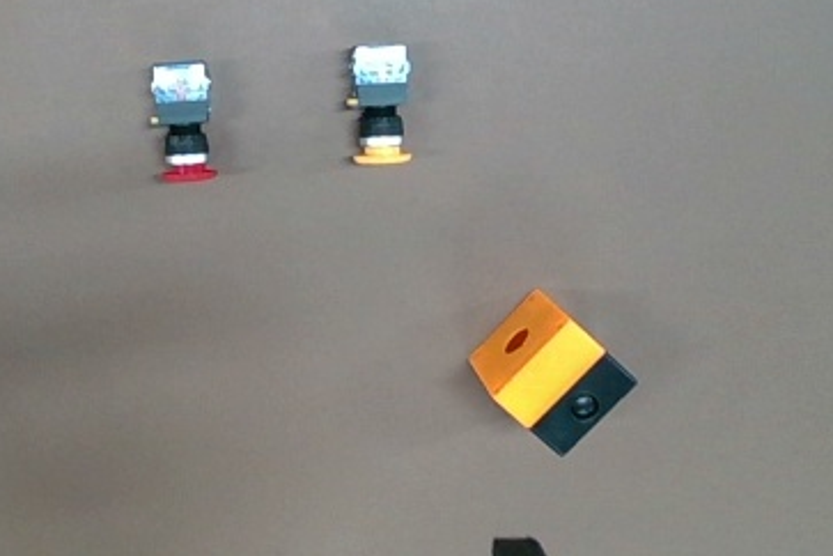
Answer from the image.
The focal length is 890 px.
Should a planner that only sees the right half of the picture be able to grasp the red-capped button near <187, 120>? no
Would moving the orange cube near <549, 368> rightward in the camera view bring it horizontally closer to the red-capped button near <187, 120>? no
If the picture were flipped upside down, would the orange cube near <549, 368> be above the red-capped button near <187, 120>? yes
